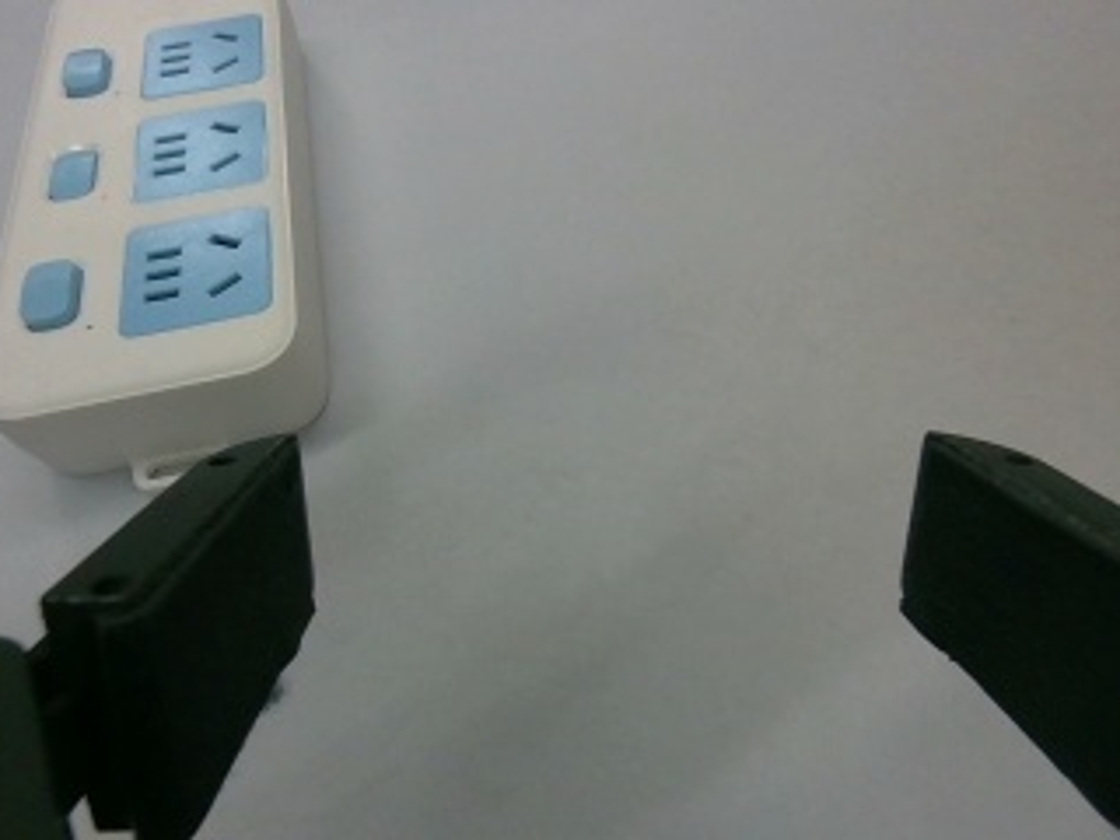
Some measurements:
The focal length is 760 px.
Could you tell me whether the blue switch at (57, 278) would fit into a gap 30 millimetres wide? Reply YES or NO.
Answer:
YES
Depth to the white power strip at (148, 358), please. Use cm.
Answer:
Around 16.3 centimetres.
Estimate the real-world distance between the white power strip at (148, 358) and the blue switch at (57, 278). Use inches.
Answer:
They're about 1.4 inches apart.
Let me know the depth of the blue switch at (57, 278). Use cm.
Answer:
It's about 17.4 centimetres away.
